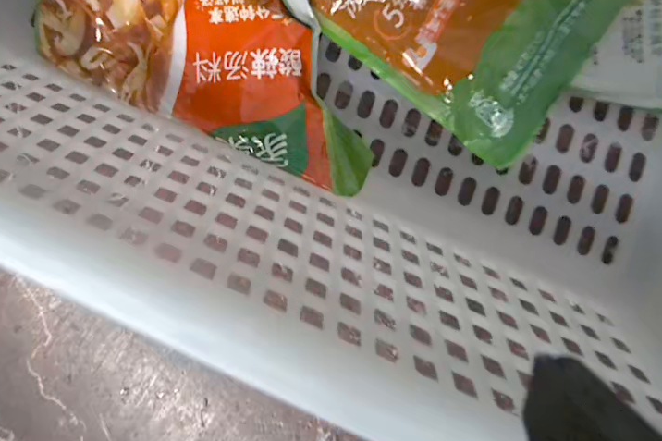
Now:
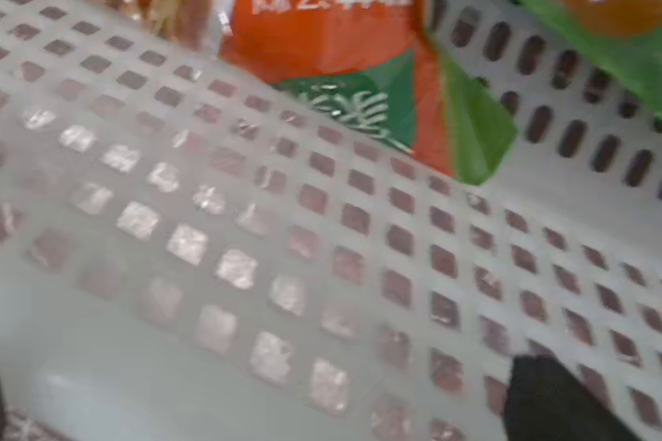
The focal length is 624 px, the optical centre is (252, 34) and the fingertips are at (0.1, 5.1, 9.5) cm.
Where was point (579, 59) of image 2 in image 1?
[419, 115]
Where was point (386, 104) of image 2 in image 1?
[286, 142]
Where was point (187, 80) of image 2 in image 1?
[149, 132]
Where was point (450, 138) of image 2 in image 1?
[330, 165]
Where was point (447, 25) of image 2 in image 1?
[331, 93]
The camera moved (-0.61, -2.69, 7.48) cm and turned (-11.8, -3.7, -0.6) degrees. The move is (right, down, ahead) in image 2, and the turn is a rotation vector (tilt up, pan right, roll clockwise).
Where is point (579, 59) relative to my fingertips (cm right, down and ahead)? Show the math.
Same point in image 1: (419, 115)
Lens distortion: small
Without the rotation = (419, 115) rotated by (11.8, 3.7, 0.6) degrees = (462, -12)
Disparity in x = 462 - 579 = -117 px
Pixels from centre = 462 - 252 = 210 px
Depth = (focal length · move right - pixels from centre · move ahead) / disparity = (624 · (-0.61) - 210 · 7.48) / (-117) = (-380.64 - 1570.8) / (-117) = -1951.44 / (-117) = 16.7 cm
Right of the camera = (x - centre x) · depth / focal length = (579 - 252) · 16.7 / 624 = 8.8 cm
Down from the camera = (y - centre y) · depth / focal length = (59 - 34) · 16.7 / 624 = 0.7 cm
From the fingertips = (right, down, depth) - fingertips = (8.8, 0.7, 16.7) - (0.1, 5.1, 9.5) = (8.7, -4.4, 7.2) cm
Is that point where the fingertips would close? no
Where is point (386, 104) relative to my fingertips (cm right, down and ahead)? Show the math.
Same point in image 1: (286, 142)
Lens distortion: small
Without the rotation = (286, 142) rotated by (11.8, 3.7, 0.6) degrees = (326, 13)
Disparity in y = 13 - 104 = -91 px
Pixels from centre = 13 - 34 = -21 px
Depth = (focal length · move down - pixels from centre · move ahead) / disparity = (624 · (-2.69) - (-21) · 7.48) / (-91) = (-1678.56 - (-157.08)) / (-91) = -1521.48 / (-91) = 16.7 cm
Right of the camera ≈ 3.6 cm
Down from the camera ≈ 1.7 cm
From the fingertips = (right, down, depth) - fingertips = (3.6, 1.7, 16.7) - (0.1, 5.1, 9.5) = (3.5, -3.4, 7.2) cm
Is that point where the fingertips would close? no
